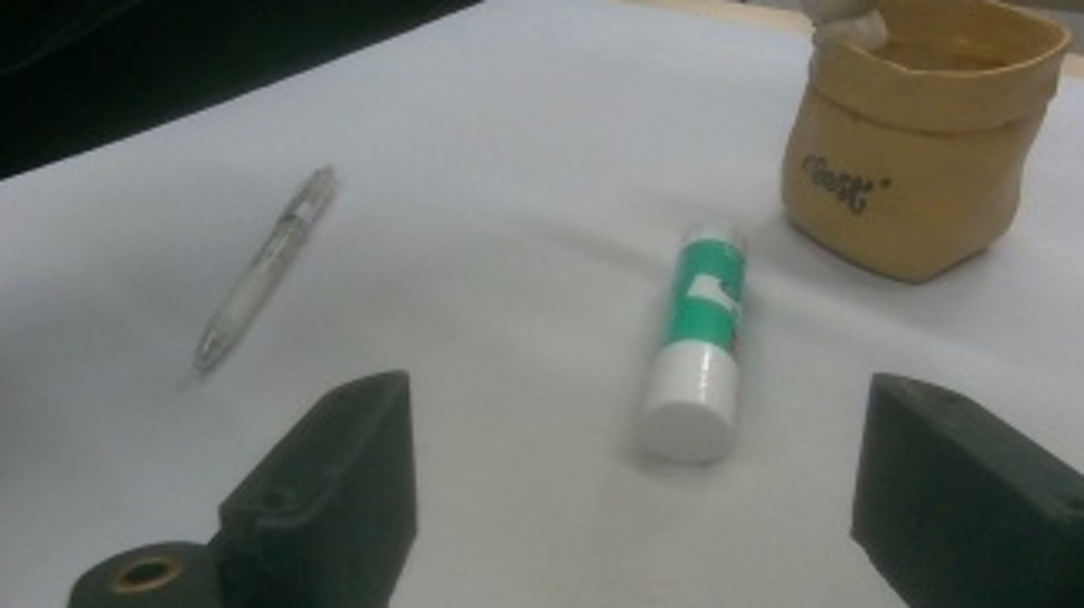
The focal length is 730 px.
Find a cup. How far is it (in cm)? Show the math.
Pixel: (914, 139)
Edges: (807, 92), (1023, 166)
Apparent size = sqrt((1023 - 807)**2 + (166 - 92)**2) = 228 px
Actual size ~ 7.5 cm
Distance = focal length * actual size / apparent size = 730 * 7.5 / 228 = 24.0 cm
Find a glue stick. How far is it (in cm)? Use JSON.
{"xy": [699, 340], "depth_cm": 21.4}
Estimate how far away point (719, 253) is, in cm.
24.9
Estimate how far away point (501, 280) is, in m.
0.29
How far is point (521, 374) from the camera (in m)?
0.25
